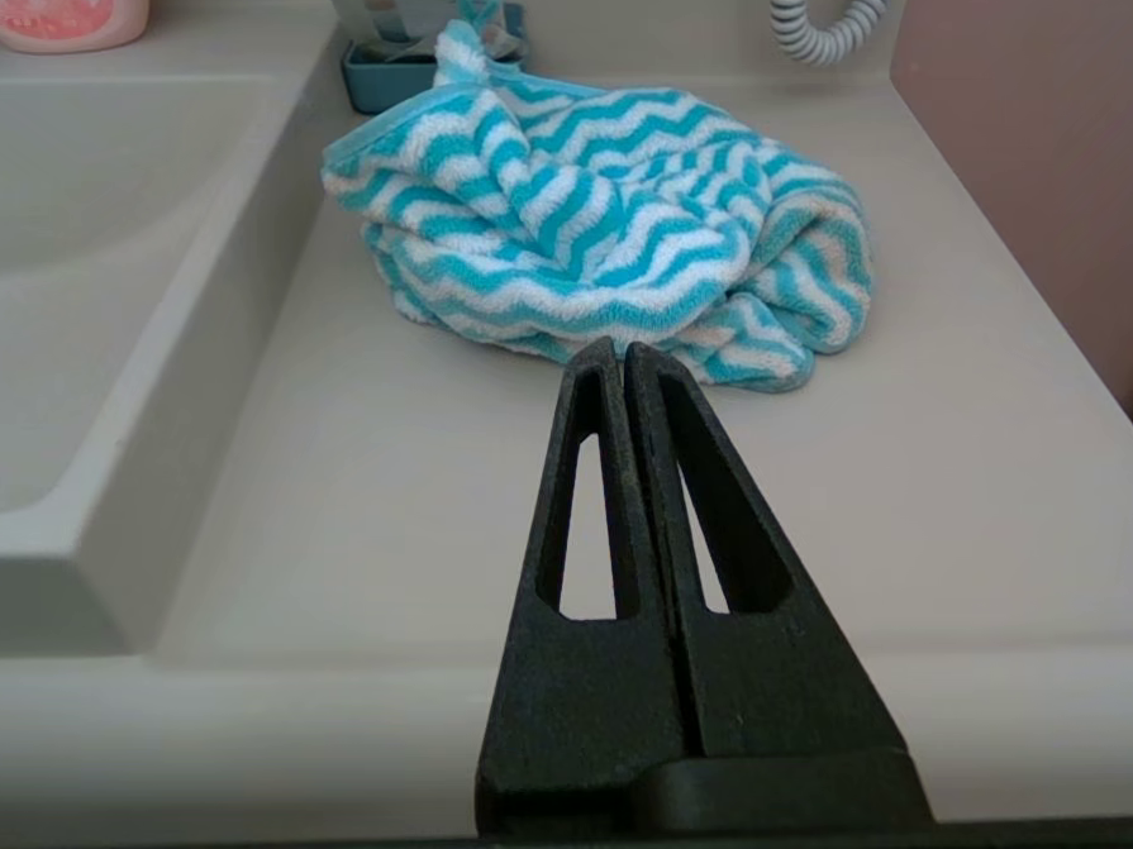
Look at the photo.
Looking at the sink basin located at 41,227 and the turquoise-and-white zigzag towel located at 586,214, what sits nearer the lens is the turquoise-and-white zigzag towel.
Physically, the turquoise-and-white zigzag towel located at 586,214 is about 23 cm in length.
